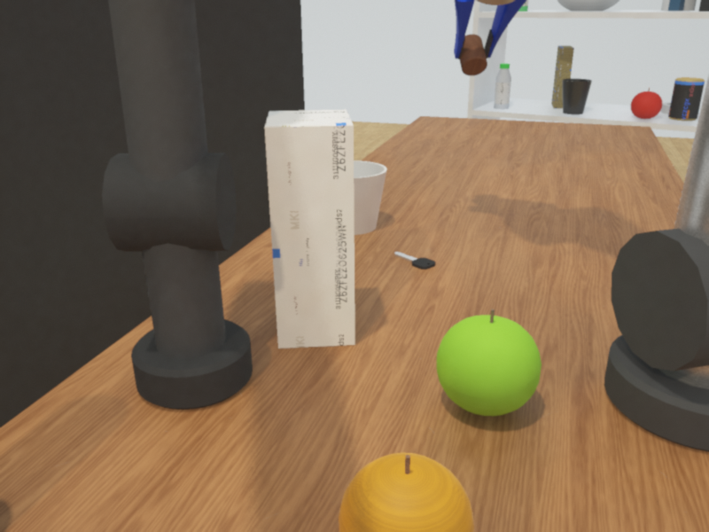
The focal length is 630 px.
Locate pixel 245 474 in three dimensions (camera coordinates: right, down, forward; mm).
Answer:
(-71, 135, 405)

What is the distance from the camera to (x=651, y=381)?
1.440 feet

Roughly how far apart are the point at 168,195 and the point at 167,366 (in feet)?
0.426

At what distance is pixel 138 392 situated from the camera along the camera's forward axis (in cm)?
48.4

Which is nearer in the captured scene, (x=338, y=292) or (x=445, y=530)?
(x=445, y=530)

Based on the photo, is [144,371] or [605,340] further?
[605,340]

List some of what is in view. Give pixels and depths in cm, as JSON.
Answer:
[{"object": "key", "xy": [416, 262], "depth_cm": 72.6}, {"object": "cylinder", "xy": [473, 56], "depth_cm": 77.0}, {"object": "box", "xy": [312, 226], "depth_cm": 51.1}]

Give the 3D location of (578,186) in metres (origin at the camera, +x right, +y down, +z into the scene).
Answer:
(0.368, -0.131, 1.029)

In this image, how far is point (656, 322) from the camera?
42.8 cm

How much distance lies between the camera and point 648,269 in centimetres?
43.1

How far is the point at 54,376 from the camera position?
96.6 cm

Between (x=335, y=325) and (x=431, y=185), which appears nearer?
(x=335, y=325)

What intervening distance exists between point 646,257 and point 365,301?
28.4 cm

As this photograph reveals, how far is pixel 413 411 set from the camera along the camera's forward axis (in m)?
0.466

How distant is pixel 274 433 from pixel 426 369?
0.143 metres

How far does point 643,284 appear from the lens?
437 millimetres

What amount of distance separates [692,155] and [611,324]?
0.736ft

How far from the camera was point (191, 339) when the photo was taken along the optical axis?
1.530ft
